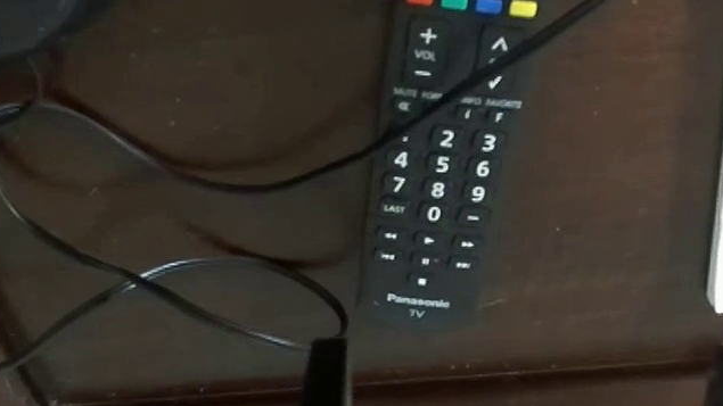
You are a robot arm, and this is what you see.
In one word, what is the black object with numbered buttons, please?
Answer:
Remote
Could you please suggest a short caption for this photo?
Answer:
TV remote and black cable on dark wood
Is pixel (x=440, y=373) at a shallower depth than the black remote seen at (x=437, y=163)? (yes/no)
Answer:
no
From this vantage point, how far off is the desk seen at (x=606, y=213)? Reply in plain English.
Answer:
Maybe 33.5 cm.
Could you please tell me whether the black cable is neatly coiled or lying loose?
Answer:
The black cable is lying loose in curves across the surface.
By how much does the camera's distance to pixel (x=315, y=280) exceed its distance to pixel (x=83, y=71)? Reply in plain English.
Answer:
Roughly 4.9 cm.
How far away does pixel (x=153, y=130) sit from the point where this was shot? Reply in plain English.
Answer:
Roughly 32.7 cm from the viewpoint.
